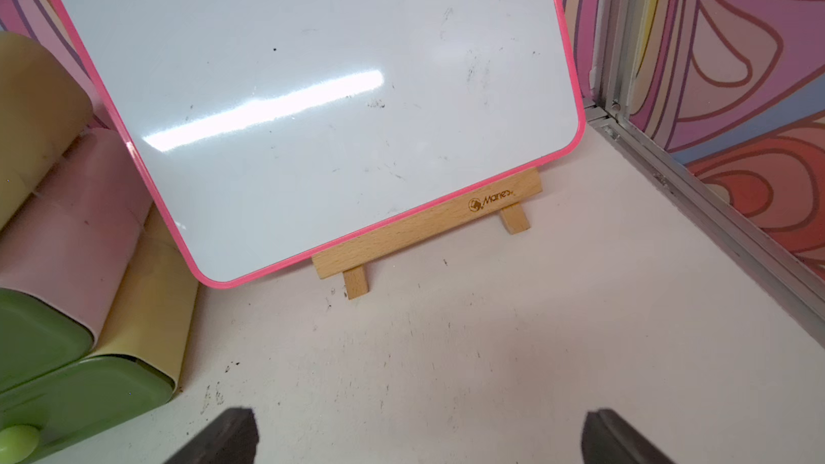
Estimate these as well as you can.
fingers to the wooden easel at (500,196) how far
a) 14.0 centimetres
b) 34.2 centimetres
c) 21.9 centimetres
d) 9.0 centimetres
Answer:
c
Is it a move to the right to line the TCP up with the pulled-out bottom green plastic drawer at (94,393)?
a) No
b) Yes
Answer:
a
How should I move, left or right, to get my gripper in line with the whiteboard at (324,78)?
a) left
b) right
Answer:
a
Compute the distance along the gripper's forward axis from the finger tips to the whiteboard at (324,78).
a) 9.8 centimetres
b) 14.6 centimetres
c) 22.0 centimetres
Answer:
c
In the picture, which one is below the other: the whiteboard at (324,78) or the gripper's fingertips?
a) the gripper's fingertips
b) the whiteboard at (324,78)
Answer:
a
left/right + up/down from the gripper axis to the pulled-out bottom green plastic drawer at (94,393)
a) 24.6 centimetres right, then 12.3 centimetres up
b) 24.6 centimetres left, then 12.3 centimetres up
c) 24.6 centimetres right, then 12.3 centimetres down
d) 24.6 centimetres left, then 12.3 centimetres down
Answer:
d
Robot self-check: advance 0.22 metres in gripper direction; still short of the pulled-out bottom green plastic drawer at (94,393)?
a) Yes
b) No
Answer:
b
